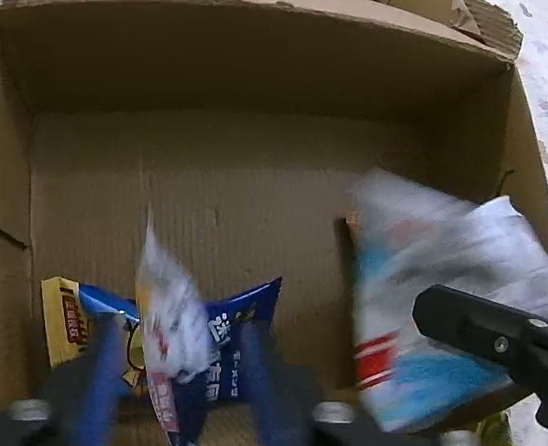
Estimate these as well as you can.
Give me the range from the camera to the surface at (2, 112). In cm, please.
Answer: 15.3 cm
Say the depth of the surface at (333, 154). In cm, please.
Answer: 27.8 cm
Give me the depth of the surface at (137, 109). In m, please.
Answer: 0.235 m
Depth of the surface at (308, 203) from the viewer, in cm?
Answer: 26.5 cm
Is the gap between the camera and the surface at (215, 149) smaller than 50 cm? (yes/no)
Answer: Yes
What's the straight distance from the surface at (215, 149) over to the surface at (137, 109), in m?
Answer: 0.051 m
